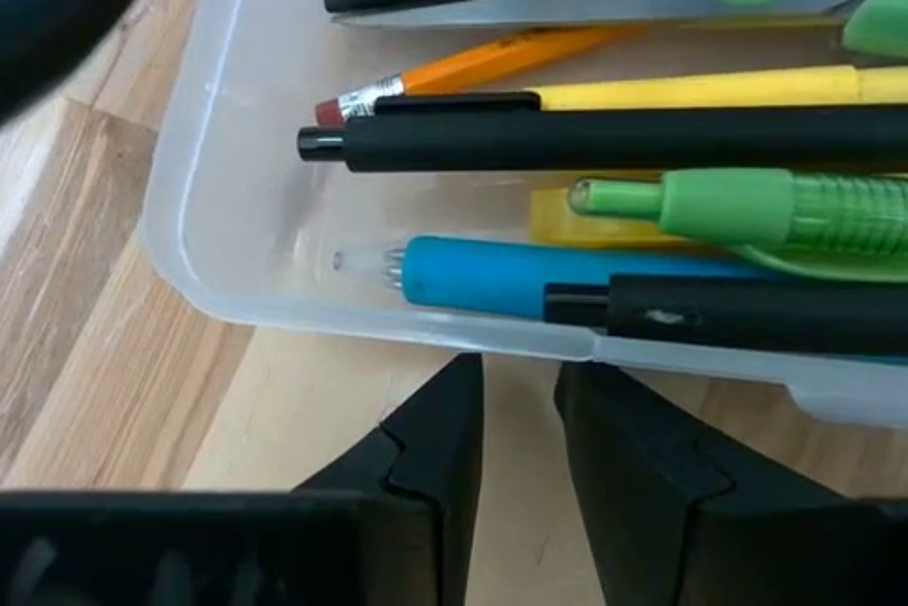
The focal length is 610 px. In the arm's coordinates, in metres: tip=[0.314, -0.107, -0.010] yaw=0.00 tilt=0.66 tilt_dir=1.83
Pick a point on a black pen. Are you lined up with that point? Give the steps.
Black pen: pixel (828, 318)
Where the gripper would land if it went straight down: (530, 383)
Gap right in the picture: about 0.046 m
Gap up in the picture: about 0.006 m
Picture right, in the arm's axes = (cos(yaw), sin(yaw)) = (cos(0.00), sin(0.00)) = (1.000, 0.000)
Picture up, in the arm's axes = (-sin(yaw), cos(yaw)) = (0.000, 1.000)
Move = gap right * picture right + gap up * picture up = 0.046 * (1.000, 0.000) + 0.006 * (0.000, 1.000) = (0.046, 0.006) m
Goal = tip + move = (0.314, -0.107) + (0.046, 0.006) = (0.360, -0.101) m
Length of the move = sqrt(0.046^2 + 0.006^2) = 0.046 m
Lined up (within 0.02 m)? 0.046 >= 0.02, so no
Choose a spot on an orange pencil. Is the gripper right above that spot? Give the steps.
Orange pencil: pixel (531, 49)
Where the gripper would land if it went straight down: (530, 383)
Gap right in the picture: about 0.004 m
Gap up in the picture: about 0.064 m
Picture right, in the arm's axes = (cos(yaw), sin(yaw)) = (cos(0.00), sin(0.00)) = (1.000, 0.000)
Picture up, in the arm's axes = (-sin(yaw), cos(yaw)) = (0.000, 1.000)
Move = gap right * picture right + gap up * picture up = 0.004 * (1.000, 0.000) + 0.064 * (0.000, 1.000) = (0.004, 0.064) m
Goal = tip + move = (0.314, -0.107) + (0.004, 0.064) = (0.318, -0.043) m
Length of the move = sqrt(0.004^2 + 0.064^2) = 0.064 m
Lined up (within 0.02 m)? 0.064 >= 0.02, so no
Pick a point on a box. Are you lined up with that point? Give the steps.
Box: pixel (252, 214)
Where the gripper would land if it went straight down: (530, 383)
Gap right in the picture: about -0.060 m
Gap up in the picture: about 0.038 m
Picture right, in the arm's axes = (cos(yaw), sin(yaw)) = (cos(0.00), sin(0.00)) = (1.000, 0.000)
Picture up, in the arm's axes = (-sin(yaw), cos(yaw)) = (0.000, 1.000)
Move = gap right * picture right + gap up * picture up = -0.060 * (1.000, 0.000) + 0.038 * (0.000, 1.000) = (-0.060, 0.038) m
Goal = tip + move = (0.314, -0.107) + (-0.060, 0.038) = (0.254, -0.069) m
Length of the move = sqrt((-0.060)^2 + 0.038^2) = 0.071 m
Lined up (within 0.02 m)? 0.071 >= 0.02, so no
